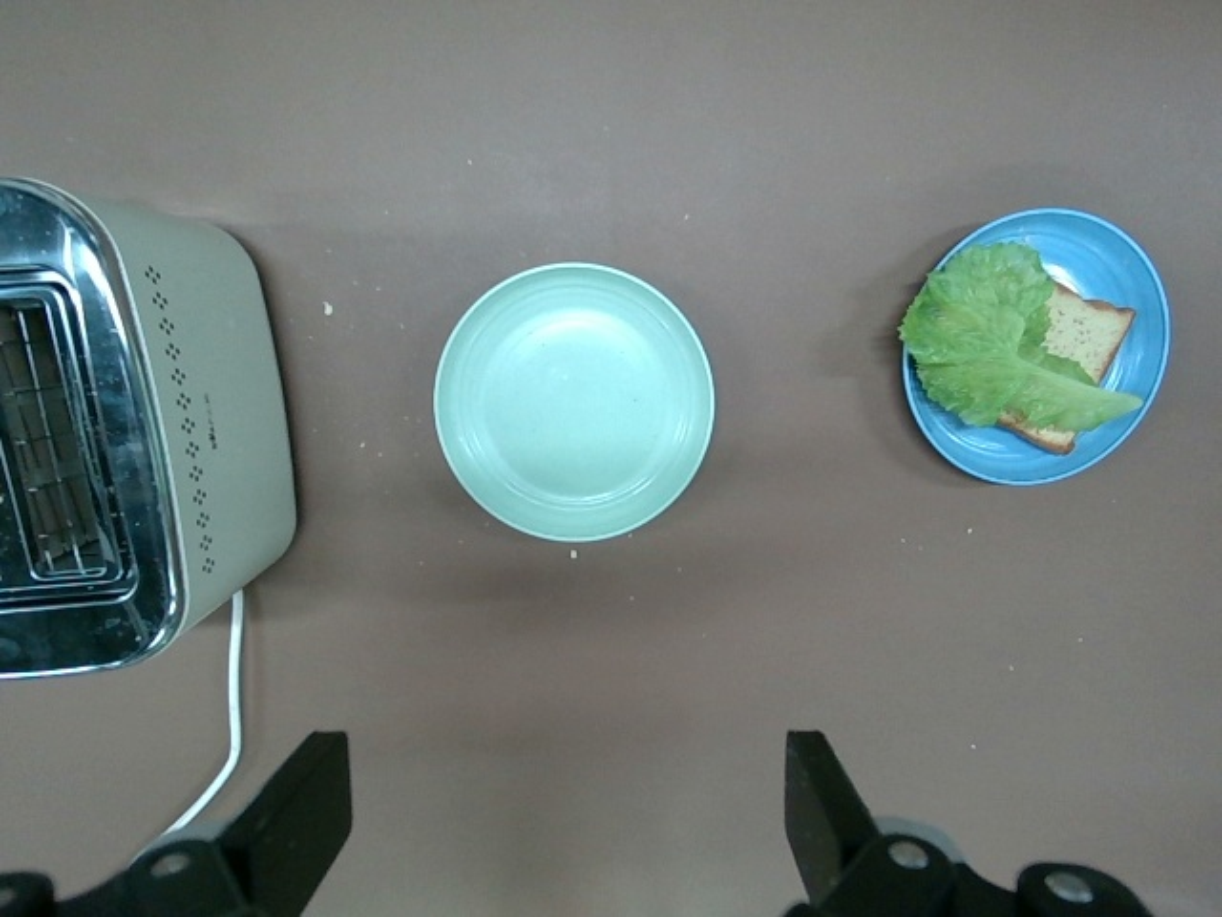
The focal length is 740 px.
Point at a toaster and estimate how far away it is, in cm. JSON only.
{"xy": [146, 491], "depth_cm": 37.0}
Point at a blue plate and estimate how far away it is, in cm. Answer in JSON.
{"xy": [575, 381], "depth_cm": 54.3}
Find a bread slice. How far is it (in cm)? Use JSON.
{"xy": [1089, 329], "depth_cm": 53.5}
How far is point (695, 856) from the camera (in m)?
0.633
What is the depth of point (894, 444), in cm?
56.9
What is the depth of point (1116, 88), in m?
0.524
